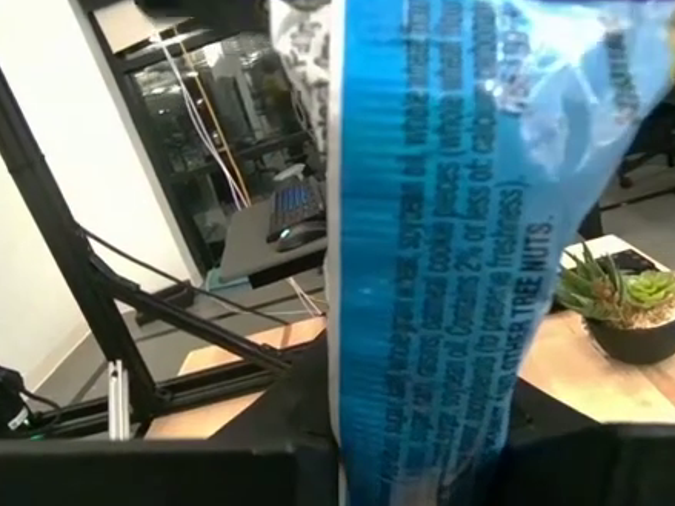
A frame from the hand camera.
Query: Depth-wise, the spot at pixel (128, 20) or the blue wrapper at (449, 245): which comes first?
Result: The blue wrapper at (449, 245)
